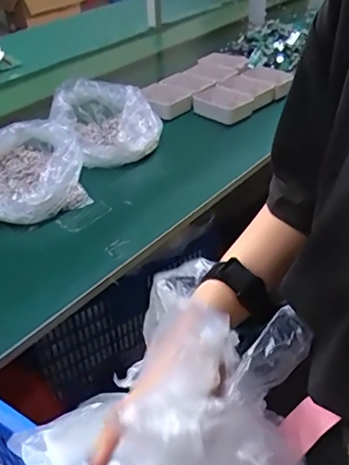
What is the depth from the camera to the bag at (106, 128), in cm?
103.0
